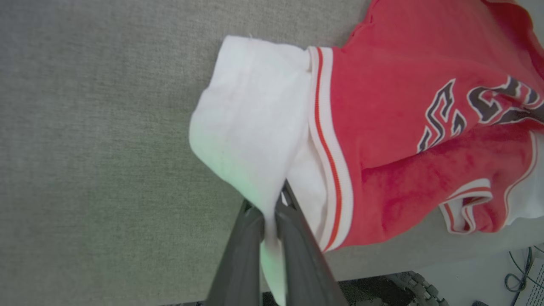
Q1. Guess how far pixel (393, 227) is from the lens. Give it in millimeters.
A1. Approx. 156 millimeters

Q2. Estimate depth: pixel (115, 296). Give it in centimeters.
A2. Approx. 12.2 centimeters

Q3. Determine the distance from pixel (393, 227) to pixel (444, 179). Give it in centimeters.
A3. Approx. 6.6 centimeters

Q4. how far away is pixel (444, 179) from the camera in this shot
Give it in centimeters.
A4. Approx. 17.2 centimeters

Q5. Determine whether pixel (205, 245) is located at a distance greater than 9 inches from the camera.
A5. No

